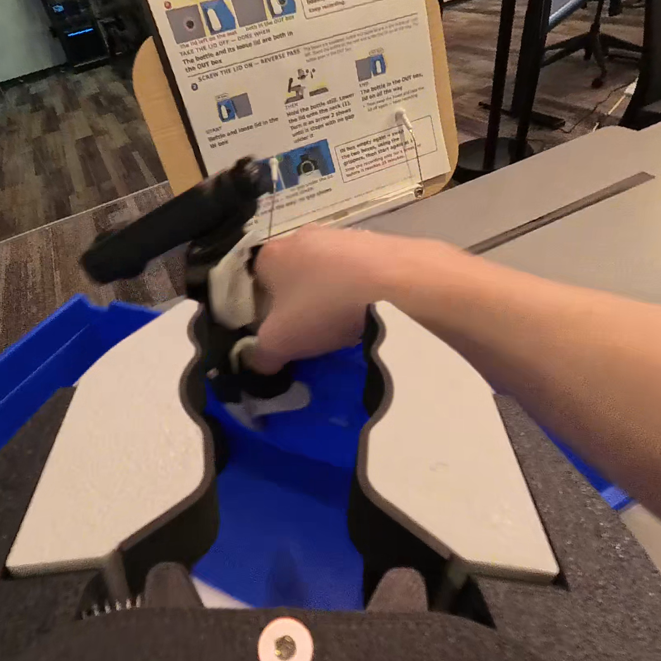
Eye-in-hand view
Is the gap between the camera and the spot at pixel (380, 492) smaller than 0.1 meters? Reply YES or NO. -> YES
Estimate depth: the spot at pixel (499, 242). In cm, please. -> Around 69.3 centimeters.
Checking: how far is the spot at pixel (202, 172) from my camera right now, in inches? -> It's 18.1 inches away.
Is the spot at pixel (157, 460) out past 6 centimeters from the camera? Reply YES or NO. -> YES
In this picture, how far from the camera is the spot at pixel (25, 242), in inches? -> Roughly 95.5 inches.
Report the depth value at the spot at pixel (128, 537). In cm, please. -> It's about 6.1 centimeters away.
